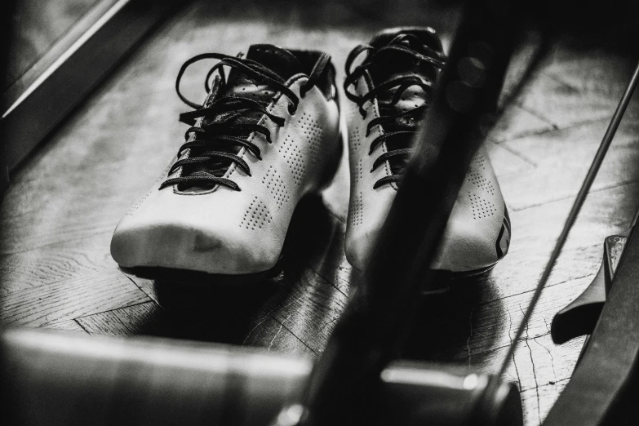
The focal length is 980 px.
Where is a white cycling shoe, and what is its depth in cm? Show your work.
Location: (388, 154)
Opposite edges: (369, 46), (459, 274)
Size in the image = sqrt((459 - 369)^2 + (274 - 46)^2) = 245 px
Real size: about 15.2 cm
Depth = focal length * real size / size in the image = 980 * 15.2 / 245 = 60.8 cm
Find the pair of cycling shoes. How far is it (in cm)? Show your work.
Location: (300, 158)
Opposite edges: (121, 220), (483, 152)
Size in the image = sqrt((483 - 121)^2 + (220 - 152)^2) = 368 px
Real size: about 22.4 cm
Depth = focal length * real size / size in the image = 980 * 22.4 / 368 = 59.7 cm
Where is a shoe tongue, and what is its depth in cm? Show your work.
Location: (404, 68)
Opposite edges: (392, 171), (409, 28)
Size in the image = sqrt((409 - 392)^2 + (171 - 28)^2) = 144 px
Real size: about 9.7 cm
Depth = focal length * real size / size in the image = 980 * 9.7 / 144 = 66.0 cm
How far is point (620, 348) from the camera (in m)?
0.447
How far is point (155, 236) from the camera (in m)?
0.533
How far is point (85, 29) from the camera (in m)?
0.840
